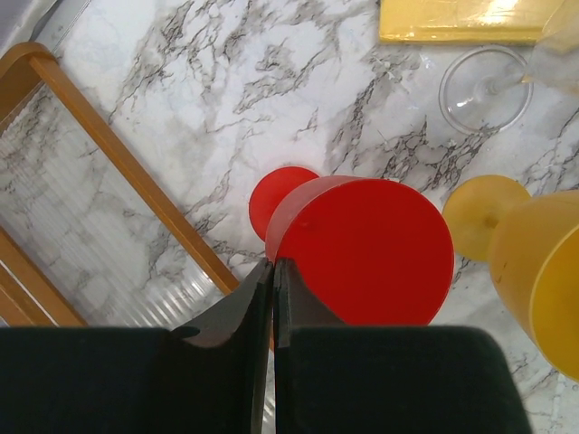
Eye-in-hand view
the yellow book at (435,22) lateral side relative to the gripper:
Right.
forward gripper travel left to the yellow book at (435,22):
8 in.
